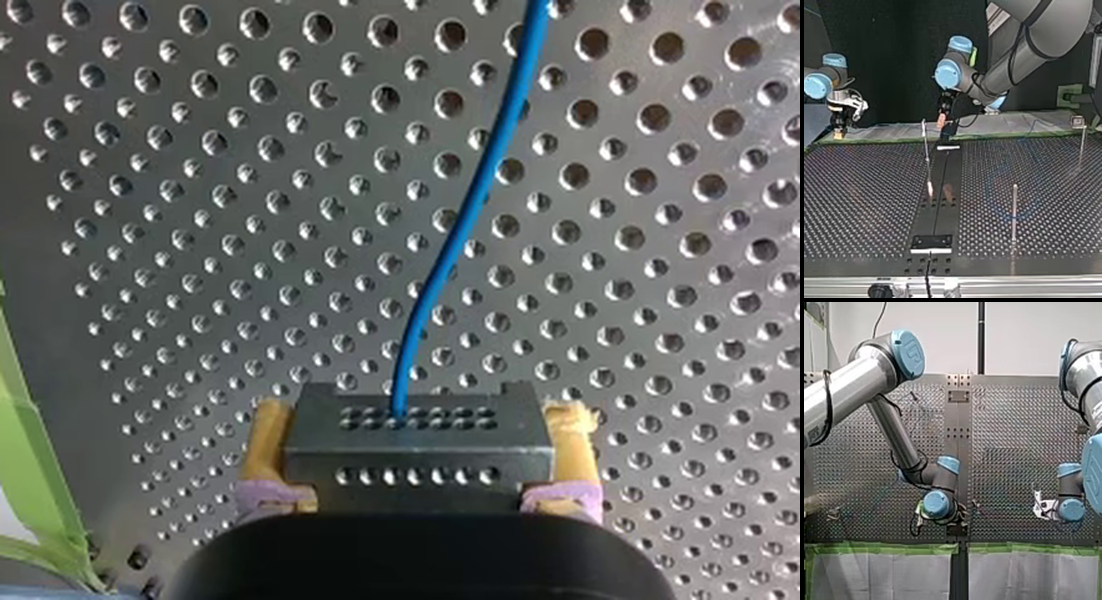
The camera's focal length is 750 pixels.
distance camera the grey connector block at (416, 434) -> 11.4 centimetres
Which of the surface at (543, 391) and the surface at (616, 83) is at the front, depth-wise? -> the surface at (616, 83)
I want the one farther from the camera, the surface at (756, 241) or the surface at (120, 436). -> the surface at (120, 436)
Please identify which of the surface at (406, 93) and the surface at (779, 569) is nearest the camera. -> the surface at (406, 93)
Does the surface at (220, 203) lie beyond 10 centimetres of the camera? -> yes
